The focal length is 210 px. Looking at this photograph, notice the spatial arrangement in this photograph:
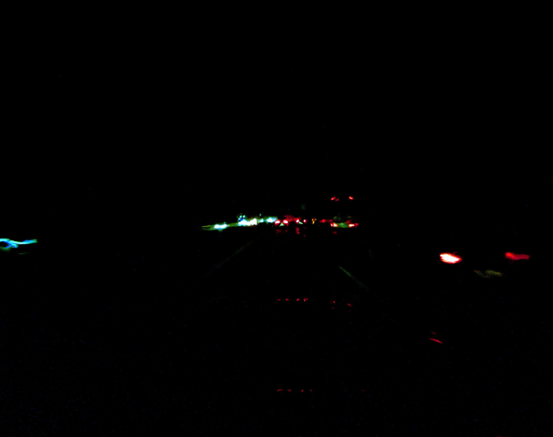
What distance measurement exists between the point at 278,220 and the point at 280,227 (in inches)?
38.2

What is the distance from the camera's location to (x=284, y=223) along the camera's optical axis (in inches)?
1175

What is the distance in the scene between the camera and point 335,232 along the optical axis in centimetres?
2488

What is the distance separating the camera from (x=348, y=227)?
82.0ft

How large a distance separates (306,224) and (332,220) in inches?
569

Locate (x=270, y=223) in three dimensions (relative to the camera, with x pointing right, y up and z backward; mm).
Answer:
(-1410, -952, -29914)

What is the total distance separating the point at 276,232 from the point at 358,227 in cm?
1118

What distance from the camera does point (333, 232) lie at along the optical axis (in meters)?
25.0

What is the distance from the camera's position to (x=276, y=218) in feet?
99.0

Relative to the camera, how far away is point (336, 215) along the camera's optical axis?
983 inches

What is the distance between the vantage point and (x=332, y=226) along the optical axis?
2508 cm

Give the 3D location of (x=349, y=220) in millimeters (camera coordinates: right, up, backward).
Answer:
(8397, -410, -24988)

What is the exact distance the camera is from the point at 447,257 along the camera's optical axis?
364 cm

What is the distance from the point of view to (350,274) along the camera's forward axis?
18.6 ft

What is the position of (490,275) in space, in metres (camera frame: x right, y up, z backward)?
(2.97, -0.81, -2.92)
